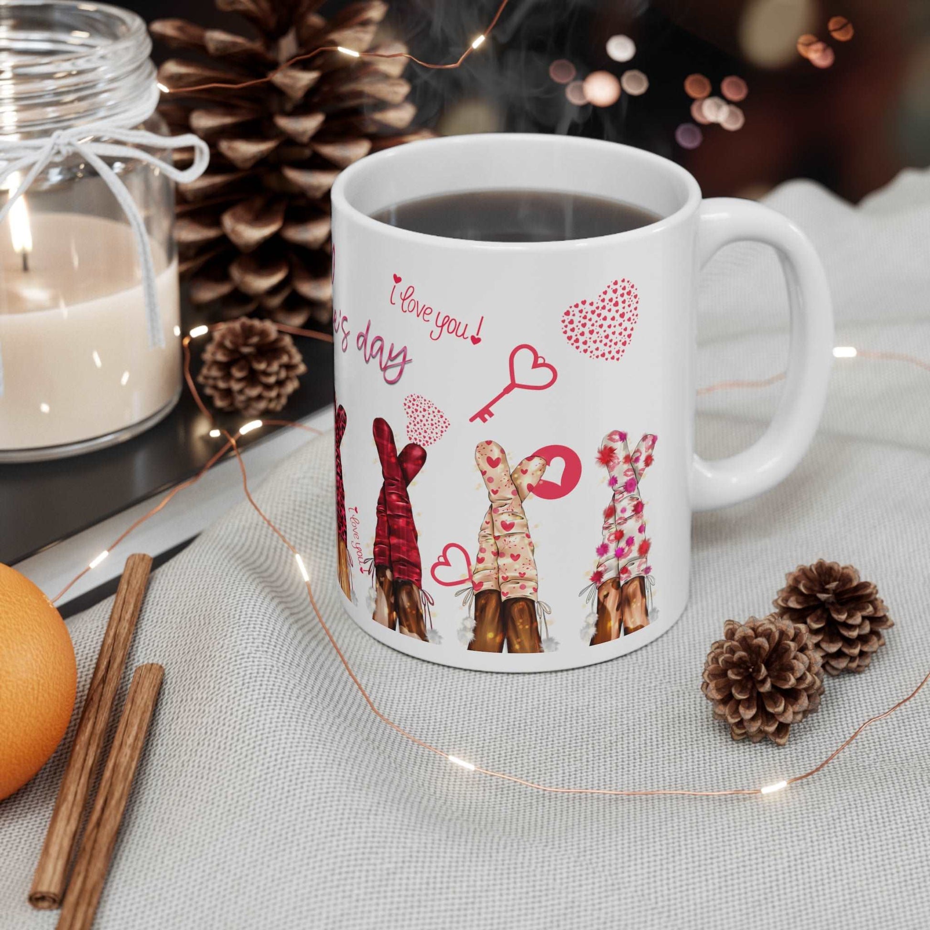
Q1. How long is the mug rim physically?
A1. Approx. 83 mm

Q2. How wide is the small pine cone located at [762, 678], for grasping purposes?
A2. Approx. 26 mm

